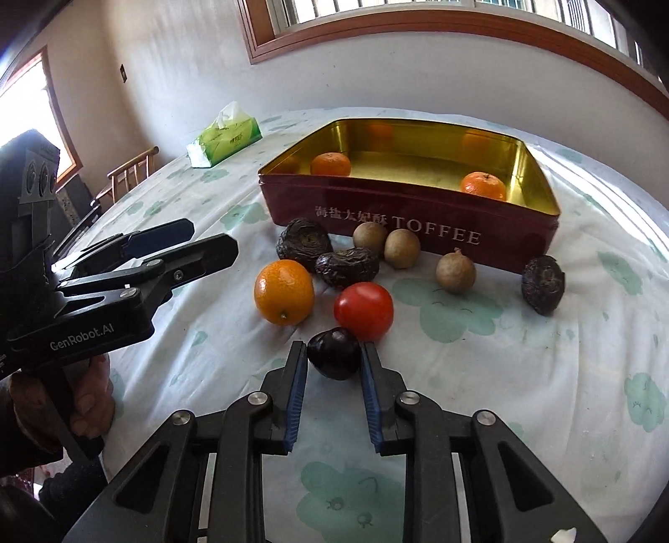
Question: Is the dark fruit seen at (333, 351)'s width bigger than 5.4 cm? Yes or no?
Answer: no

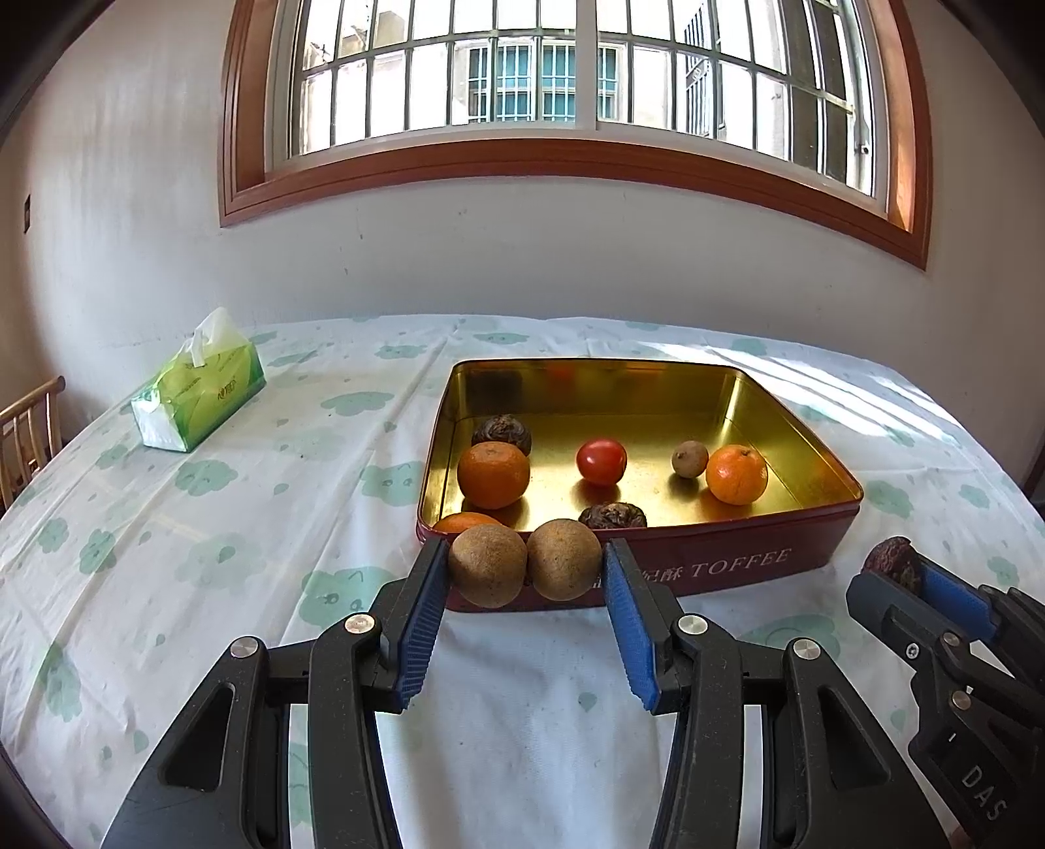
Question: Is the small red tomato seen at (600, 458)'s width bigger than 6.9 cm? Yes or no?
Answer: no

